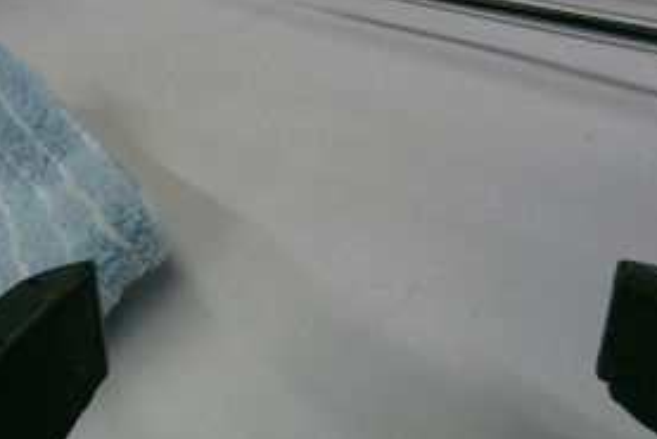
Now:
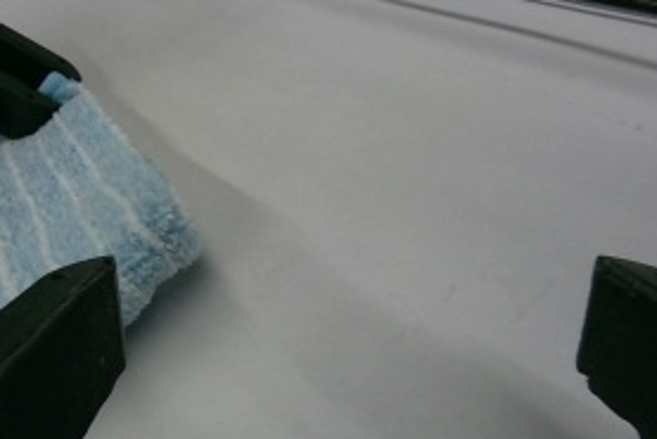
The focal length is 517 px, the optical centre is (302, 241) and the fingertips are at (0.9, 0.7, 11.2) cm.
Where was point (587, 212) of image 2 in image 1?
[540, 215]
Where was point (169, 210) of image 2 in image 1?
[136, 211]
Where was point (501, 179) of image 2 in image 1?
[460, 185]
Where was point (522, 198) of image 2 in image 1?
[480, 203]
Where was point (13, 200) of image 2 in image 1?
out of view
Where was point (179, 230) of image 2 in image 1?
[146, 231]
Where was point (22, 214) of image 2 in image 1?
out of view
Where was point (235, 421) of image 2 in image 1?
[202, 419]
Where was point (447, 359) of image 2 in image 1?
[407, 356]
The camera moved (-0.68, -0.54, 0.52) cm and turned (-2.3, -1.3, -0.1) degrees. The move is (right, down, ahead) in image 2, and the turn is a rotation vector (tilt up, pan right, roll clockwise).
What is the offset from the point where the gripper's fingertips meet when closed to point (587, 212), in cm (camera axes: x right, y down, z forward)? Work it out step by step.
Same point in image 1: (540, 215)
Lens distortion: small
Corrected for the turn = (540, 215) rotated by (2.3, 1.3, 0.1) degrees = (555, 194)
Shift in x = 555 - 587 = -32 px
Pixels from centre = 555 - 302 = 253 px
Depth = (focal length * move right - pixels from centre * move ahead) / shift = (517 * (-0.68) - 253 * 0.52) / (-32) = (-351.56 - 131.56) / (-32) = -483.12 / (-32) = 15.1 cm
Right of the camera = (x - centre x) * depth / focal length = (587 - 302) * 15.1 / 517 = 8.3 cm
Down from the camera = (y - centre y) * depth / focal length = (212 - 241) * 15.1 / 517 = -0.8 cm
From the fingertips = (right, down, depth) - fingertips = (8.3, -0.8, 15.1) - (0.9, 0.7, 11.2) = (7.4, -1.5, 3.9) cm
Between the fingers? no
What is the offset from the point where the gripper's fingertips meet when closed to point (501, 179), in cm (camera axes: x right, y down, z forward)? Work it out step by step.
Same point in image 1: (460, 185)
Lens distortion: small
Corrected for the turn = (460, 185) rotated by (2.3, 1.3, 0.1) degrees = (474, 164)
Shift in x = 474 - 501 = -27 px
Pixels from centre = 474 - 302 = 172 px
Depth = (focal length * move right - pixels from centre * move ahead) / shift = (517 * (-0.68) - 172 * 0.52) / (-27) = (-351.56 - 89.44) / (-27) = -441 / (-27) = 16.3 cm
Right of the camera = (x - centre x) * depth / focal length = (501 - 302) * 16.3 / 517 = 6.3 cm
Down from the camera = (y - centre y) * depth / focal length = (179 - 241) * 16.3 / 517 = -2.0 cm
From the fingertips = (right, down, depth) - fingertips = (6.3, -2.0, 16.3) - (0.9, 0.7, 11.2) = (5.4, -2.7, 5.1) cm
Between the fingers? no
